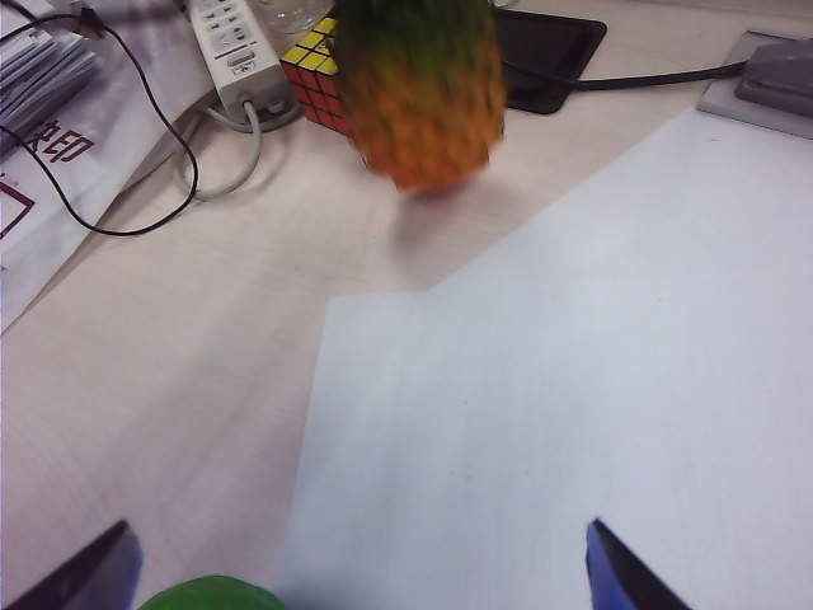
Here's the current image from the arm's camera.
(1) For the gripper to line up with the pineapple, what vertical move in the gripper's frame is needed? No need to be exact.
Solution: 0.02 m up
